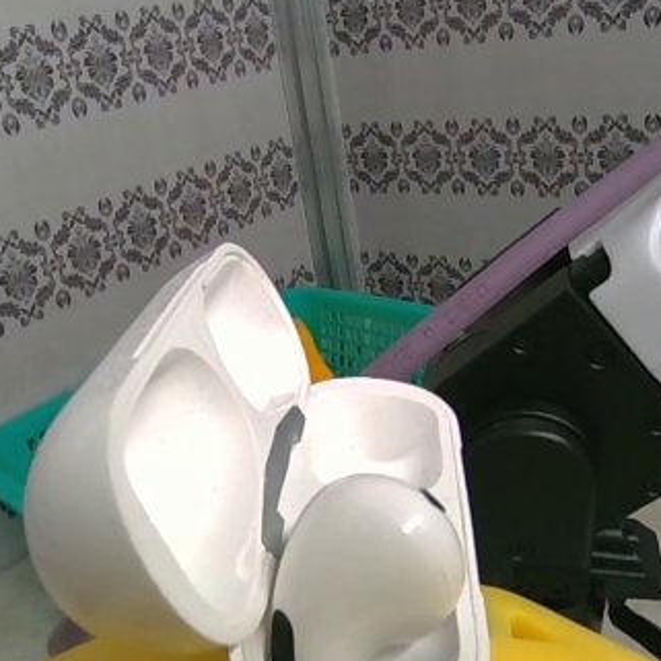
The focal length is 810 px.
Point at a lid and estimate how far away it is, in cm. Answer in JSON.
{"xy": [149, 503], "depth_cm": 6.4}
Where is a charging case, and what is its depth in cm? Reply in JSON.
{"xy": [186, 456], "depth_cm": 7.1}
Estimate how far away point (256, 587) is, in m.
0.070
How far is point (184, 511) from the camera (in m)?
0.067
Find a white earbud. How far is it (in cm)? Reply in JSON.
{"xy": [369, 575], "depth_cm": 6.8}
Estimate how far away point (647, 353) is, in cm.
18.3
